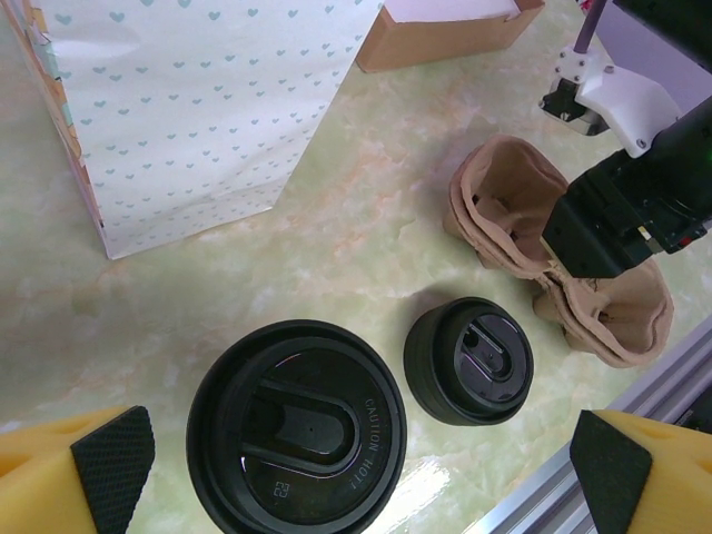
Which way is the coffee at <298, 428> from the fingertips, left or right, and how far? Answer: 0.9 inches to the left
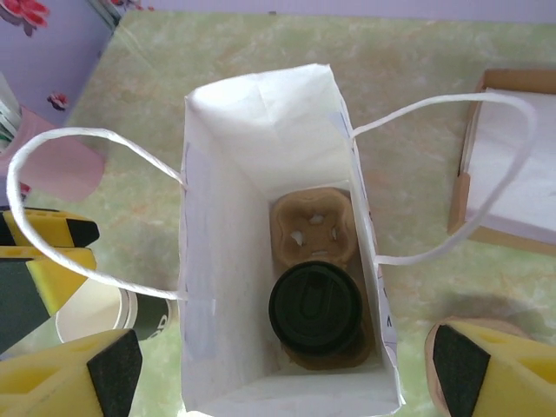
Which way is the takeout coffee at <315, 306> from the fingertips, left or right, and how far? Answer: 1.2 inches to the right
